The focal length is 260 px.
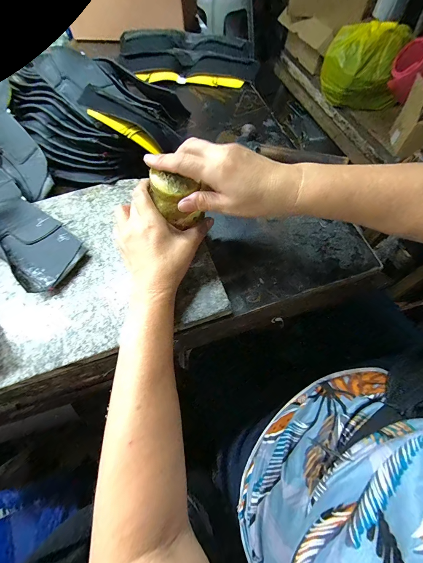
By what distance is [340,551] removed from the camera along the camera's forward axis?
17.1 centimetres

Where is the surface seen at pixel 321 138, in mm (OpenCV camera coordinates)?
(455, -595, 1063)

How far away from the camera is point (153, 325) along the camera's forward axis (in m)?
0.251

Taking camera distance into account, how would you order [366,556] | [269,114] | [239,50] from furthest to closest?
[239,50] → [269,114] → [366,556]

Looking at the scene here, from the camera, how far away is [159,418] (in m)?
0.228

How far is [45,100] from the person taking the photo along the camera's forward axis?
1.404 feet

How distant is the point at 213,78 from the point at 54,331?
58.9 centimetres

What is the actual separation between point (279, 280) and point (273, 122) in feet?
1.122

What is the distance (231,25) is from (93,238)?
172.5 cm

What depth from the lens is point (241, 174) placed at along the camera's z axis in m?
0.241

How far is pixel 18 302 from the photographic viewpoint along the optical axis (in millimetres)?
322

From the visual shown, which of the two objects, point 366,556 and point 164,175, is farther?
point 164,175

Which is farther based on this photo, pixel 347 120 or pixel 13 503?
pixel 347 120

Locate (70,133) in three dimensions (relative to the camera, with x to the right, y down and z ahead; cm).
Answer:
(-22.7, -23.9, 41.3)

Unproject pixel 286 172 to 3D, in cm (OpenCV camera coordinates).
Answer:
(7.3, -10.6, 24.8)

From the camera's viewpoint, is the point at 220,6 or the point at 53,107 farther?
the point at 220,6

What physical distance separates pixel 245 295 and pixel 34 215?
0.326 metres

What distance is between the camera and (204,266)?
330mm

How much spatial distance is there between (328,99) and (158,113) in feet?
2.746

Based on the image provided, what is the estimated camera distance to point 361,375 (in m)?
0.356

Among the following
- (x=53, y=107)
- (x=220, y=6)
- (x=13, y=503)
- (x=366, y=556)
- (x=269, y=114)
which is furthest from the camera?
(x=220, y=6)

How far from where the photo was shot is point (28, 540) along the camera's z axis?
0.318 m

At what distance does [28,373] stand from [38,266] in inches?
5.26
